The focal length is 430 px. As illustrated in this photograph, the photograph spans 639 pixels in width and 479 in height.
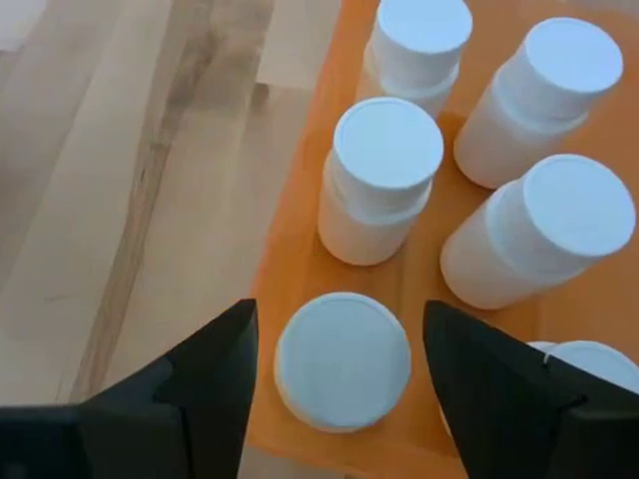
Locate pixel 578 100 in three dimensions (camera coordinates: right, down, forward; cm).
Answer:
(9.3, -5.0, 15.8)

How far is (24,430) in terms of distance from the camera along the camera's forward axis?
1.33 inches

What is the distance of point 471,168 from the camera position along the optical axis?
211 mm

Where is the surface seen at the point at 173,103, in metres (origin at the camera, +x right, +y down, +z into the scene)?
(-0.078, -0.073, 0.229)

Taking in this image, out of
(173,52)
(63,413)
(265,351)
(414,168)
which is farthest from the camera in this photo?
(173,52)

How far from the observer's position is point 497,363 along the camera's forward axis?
2.90 inches

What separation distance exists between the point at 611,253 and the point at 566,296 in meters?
0.08

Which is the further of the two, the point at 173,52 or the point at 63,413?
the point at 173,52

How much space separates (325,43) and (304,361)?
19.5cm

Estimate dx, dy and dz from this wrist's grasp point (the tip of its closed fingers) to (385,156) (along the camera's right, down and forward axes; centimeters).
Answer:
(1.5, -4.7, 2.8)

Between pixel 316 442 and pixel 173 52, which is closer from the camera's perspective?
pixel 316 442

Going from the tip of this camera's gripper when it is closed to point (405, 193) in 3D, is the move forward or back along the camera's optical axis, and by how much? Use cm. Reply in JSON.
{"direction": "forward", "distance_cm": 2.9}

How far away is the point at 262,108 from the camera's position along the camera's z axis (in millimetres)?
230

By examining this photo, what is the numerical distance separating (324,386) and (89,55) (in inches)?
8.96

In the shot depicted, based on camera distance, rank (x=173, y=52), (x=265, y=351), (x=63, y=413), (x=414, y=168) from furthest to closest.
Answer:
(x=173, y=52), (x=265, y=351), (x=414, y=168), (x=63, y=413)

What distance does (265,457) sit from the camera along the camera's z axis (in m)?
0.17

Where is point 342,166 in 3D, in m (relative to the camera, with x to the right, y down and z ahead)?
(0.007, -0.023, 0.138)

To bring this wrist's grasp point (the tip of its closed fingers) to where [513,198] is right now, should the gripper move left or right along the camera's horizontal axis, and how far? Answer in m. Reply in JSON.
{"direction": "right", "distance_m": 0.057}

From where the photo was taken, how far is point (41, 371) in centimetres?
17.7

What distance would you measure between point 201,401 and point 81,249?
6.42 inches

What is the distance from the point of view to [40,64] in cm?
23.3

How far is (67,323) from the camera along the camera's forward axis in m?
0.18

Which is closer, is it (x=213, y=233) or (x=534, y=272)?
(x=534, y=272)

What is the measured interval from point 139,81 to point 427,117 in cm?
16.7

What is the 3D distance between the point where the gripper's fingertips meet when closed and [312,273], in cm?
8.9

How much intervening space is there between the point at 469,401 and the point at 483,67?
8.60 inches

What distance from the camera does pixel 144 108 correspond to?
0.743 ft
